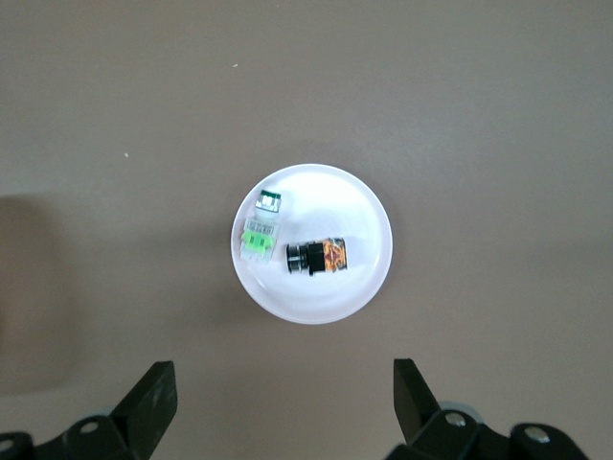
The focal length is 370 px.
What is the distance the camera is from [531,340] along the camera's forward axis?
44.4 centimetres

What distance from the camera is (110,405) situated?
48.6 centimetres

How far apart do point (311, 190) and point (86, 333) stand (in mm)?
344

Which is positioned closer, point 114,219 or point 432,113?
point 432,113

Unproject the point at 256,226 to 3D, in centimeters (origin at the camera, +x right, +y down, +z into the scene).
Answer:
(-5.8, -0.5, 41.4)

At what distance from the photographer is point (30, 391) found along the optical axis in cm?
48.9

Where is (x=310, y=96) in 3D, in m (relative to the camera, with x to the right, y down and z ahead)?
(0.003, -0.154, 0.422)

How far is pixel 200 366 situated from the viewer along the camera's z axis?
0.472 meters

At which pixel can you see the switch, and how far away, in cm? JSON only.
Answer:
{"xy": [317, 257], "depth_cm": 41.6}

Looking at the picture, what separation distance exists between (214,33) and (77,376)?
0.465 meters

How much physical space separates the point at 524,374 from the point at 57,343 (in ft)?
1.944

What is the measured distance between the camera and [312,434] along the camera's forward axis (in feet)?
1.559

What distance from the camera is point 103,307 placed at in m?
0.469

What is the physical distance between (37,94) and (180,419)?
0.441 metres

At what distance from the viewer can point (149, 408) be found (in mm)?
126

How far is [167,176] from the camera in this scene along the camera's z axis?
17.45 inches

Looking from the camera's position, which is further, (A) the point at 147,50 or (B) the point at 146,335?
(B) the point at 146,335
